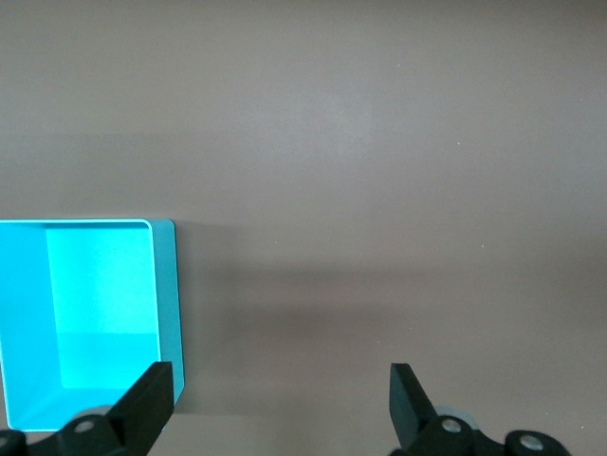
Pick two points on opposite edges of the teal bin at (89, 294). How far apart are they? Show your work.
Physical size ≈ 31.3 cm
Edges: (89, 220), (92, 407)
Apparent size = √((92 - 89)² + (407 - 220)²) = 187 px
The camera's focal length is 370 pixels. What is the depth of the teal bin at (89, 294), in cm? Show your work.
Distance from the camera = focal length × physical size / apparent size = 370 × 31.3 / 187 = 61.9 cm
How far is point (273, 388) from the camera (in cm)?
64.2
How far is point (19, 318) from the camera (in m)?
0.555
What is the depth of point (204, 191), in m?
0.592
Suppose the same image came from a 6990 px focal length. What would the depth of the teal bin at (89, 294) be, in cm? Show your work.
Distance from the camera = focal length × physical size / apparent size = 6990 × 31.3 / 187 = 1170.0 cm
